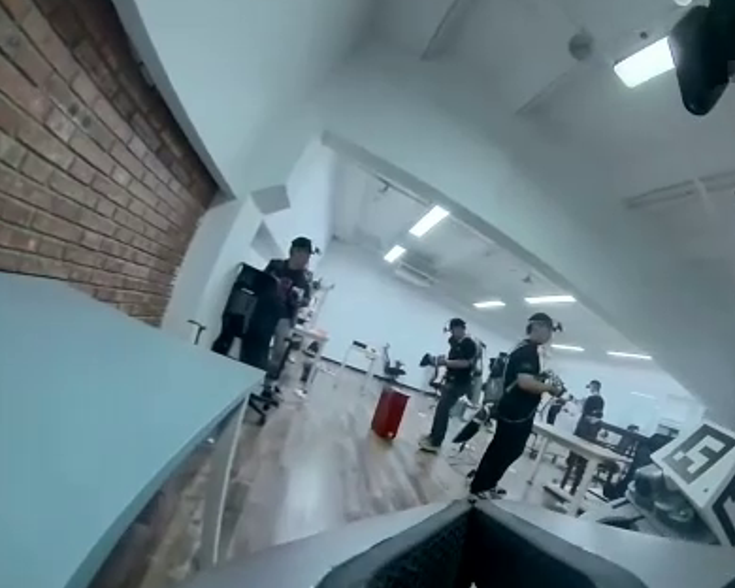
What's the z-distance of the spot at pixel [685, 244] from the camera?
Looks like 221.3 centimetres.
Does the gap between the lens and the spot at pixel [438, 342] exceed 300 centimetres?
Yes.
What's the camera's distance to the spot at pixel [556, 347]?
Close to 394.8 centimetres.
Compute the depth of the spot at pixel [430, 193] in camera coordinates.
It's about 221.0 centimetres away.
